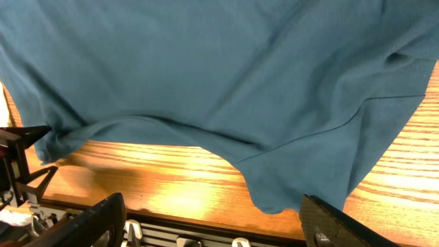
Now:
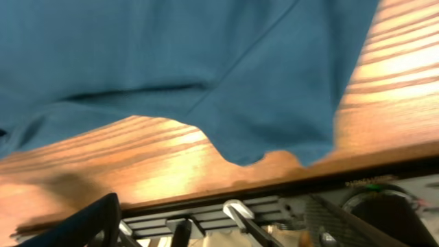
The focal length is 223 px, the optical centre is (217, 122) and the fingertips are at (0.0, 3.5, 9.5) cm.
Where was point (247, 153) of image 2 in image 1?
[274, 204]
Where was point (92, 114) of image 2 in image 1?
[168, 135]
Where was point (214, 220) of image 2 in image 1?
out of view
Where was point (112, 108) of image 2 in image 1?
[187, 137]
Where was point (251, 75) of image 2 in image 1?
[297, 153]
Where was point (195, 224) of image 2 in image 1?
out of view
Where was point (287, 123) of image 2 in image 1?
[310, 193]
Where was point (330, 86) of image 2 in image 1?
[348, 179]
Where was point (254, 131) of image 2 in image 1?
[284, 190]
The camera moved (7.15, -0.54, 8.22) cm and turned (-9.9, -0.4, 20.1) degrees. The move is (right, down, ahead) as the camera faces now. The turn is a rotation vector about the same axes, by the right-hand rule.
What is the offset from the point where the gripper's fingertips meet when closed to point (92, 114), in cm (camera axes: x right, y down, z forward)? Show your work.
Same point in image 1: (168, 135)
Lens distortion: small
Without the rotation = (168, 135) rotated by (9.9, 0.4, -20.1) degrees = (170, 113)
Parallax in x = 170 - 92 = 78 px
Pixels from centre = 170 - 217 = -47 px
Depth = (focal length × move right - pixels from centre × move ahead) / parallax = (223 × 7.15 - (-47) × 8.22) / 78 = (1594.45 - (-386.34)) / 78 = 1980.79 / 78 = 25.4 cm
Right of the camera = (x - centre x) × depth / focal length = (92 - 217) × 25.4 / 223 = -14.2 cm
Down from the camera = (y - centre y) × depth / focal length = (114 - 122) × 25.4 / 223 = -0.9 cm
Offset = (right, down, depth) - fingertips = (-14.2, -0.9, 25.4) - (0.0, 3.5, 9.5) = (-14.2, -4.4, 15.9) cm
Between the fingers? no
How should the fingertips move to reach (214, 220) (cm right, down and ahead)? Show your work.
Same point in image 1: out of view, so can't triangulate
Estimated depth ≈ 31.7 cm
Right of the camera = (x - centre x) × depth / focal length = (214 - 217) × 31.7 / 223 = -0.4 cm
Down from the camera = (y - centre y) × depth / focal length = (220 - 122) × 31.7 / 223 = 13.9 cm
Offset = (right, down, depth) - fingertips = (-0.4, 13.9, 31.7) - (0.0, 3.5, 9.5) = (-0.4, 10.4, 22.2) cm
Between the fingers? no
